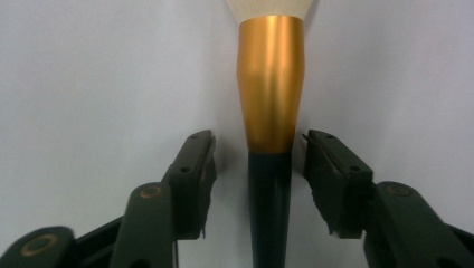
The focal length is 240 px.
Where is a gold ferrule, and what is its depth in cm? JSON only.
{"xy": [271, 58], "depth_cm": 7.7}
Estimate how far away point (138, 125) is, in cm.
10.5
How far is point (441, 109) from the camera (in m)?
0.107
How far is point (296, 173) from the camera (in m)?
0.105
